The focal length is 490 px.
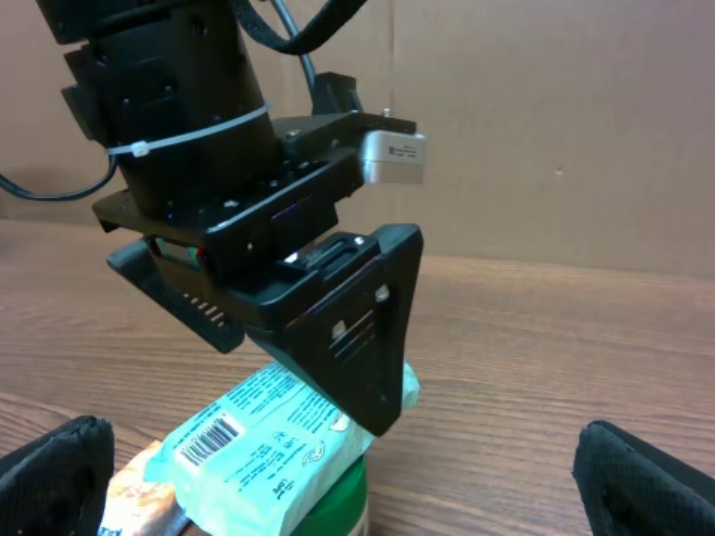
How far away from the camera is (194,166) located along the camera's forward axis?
6.06 inches

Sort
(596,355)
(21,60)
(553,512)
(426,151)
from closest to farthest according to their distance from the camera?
1. (553,512)
2. (596,355)
3. (426,151)
4. (21,60)

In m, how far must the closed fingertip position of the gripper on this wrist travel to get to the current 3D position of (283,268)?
0.073

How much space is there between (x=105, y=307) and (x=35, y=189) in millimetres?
503

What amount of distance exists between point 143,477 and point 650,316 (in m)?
0.469

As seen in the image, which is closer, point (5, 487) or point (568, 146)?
point (5, 487)

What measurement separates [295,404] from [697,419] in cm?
31.2

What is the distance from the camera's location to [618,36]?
0.485 m

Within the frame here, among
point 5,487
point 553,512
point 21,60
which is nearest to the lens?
point 5,487

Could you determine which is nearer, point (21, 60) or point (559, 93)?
point (559, 93)

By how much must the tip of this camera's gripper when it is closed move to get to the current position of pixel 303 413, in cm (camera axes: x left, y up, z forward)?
(2.2, -2.9, 11.7)

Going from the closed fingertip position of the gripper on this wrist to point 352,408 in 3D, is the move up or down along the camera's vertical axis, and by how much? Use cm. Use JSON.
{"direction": "down", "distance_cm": 2.0}

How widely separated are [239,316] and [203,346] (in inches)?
13.23

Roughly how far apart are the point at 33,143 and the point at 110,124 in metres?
0.867

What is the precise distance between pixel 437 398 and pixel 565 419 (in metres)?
0.094

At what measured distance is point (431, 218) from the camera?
628mm

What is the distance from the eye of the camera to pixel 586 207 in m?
0.562

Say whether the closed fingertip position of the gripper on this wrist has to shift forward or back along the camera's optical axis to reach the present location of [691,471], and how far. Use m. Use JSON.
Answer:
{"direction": "back", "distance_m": 0.024}

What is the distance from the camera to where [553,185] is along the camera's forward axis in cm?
56.3

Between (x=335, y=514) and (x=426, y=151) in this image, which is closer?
(x=335, y=514)

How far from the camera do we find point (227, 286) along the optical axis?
0.150 metres

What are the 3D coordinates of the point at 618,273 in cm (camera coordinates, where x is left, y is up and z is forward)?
(-30.6, -0.6, 56.9)

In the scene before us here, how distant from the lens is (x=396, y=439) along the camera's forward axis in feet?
1.141

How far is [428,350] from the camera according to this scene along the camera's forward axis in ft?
1.458

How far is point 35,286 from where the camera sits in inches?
23.72

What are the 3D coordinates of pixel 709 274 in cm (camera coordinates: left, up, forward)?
(-39.6, -0.8, 54.8)

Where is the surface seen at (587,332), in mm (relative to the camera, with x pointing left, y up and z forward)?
(-218, -62, 462)
